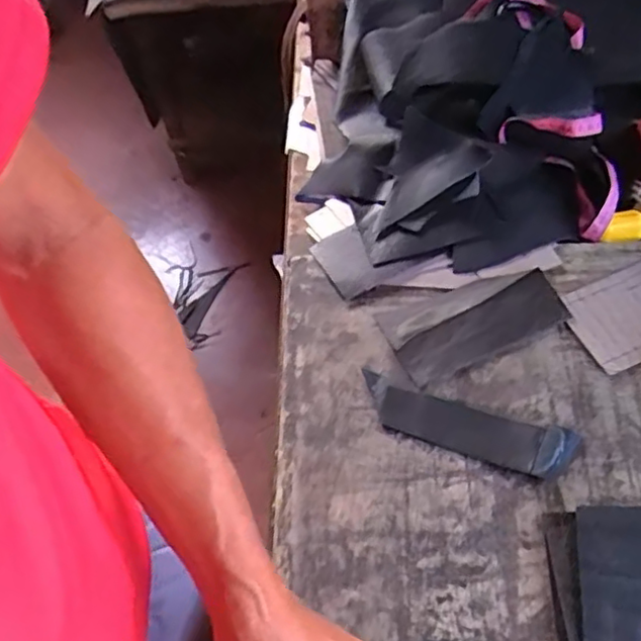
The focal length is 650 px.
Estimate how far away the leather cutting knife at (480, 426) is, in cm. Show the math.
Edges: (365, 387), (578, 451)
Physical span across the line of sight ≈ 17.6 cm
Span in pixels = √((578 - 365)² + (451 - 387)²) = 222 px
Depth = focal length × physical span / span in pixels = 650 × 17.6 / 222 = 51.5 cm
